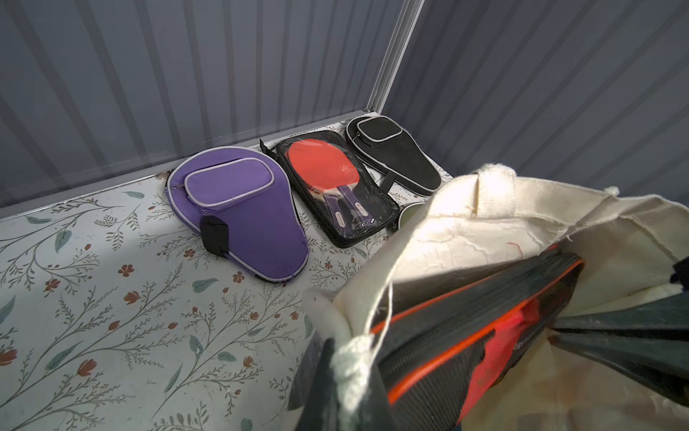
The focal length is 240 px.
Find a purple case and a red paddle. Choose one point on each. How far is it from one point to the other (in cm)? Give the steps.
Purple case: pixel (228, 192), depth ≈ 41.6 cm
Red paddle: pixel (319, 160), depth ≈ 51.7 cm
Offset in the image plane ≈ 16.4 cm
Depth offset = 51.7 − 41.6 = 10.1 cm
Straight-line distance = √(offset in the image plane² + depth offset²) = √(16.4² + 10.1²) = 19.3 cm
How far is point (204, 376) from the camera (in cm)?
28.5
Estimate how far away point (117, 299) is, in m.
0.306
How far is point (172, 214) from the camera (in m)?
0.392
